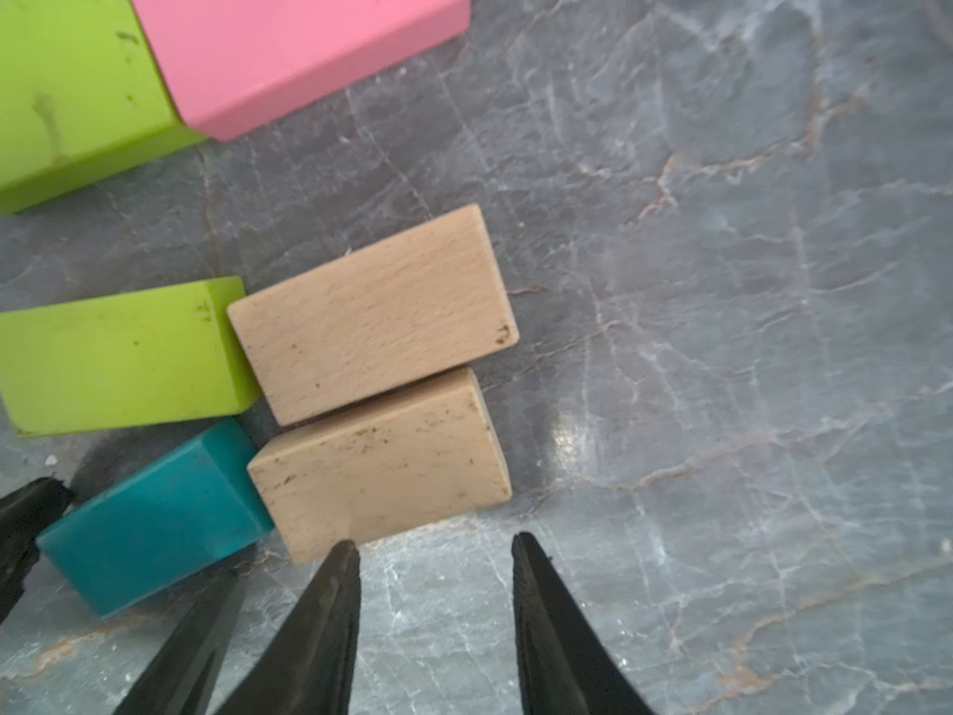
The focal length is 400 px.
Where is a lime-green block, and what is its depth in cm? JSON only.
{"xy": [117, 358], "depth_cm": 9.5}
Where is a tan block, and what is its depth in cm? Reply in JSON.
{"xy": [379, 476], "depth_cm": 9.8}
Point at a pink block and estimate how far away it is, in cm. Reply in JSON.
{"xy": [291, 56], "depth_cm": 7.7}
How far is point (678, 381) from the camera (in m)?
0.100
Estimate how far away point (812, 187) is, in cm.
8.8
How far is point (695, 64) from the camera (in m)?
0.084
